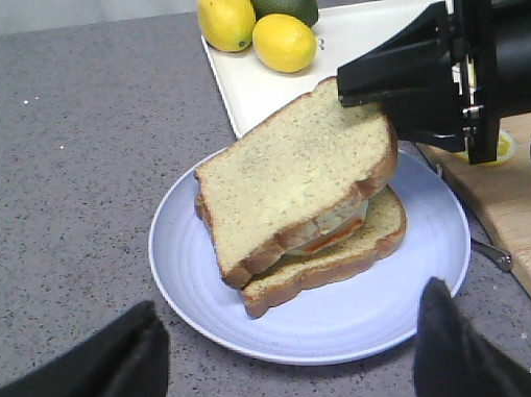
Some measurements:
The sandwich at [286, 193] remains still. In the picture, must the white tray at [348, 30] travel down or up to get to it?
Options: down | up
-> down
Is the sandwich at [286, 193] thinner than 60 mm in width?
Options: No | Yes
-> No
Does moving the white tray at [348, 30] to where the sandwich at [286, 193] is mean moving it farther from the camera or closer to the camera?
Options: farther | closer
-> closer
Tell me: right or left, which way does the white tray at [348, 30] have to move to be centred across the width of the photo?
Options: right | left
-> left
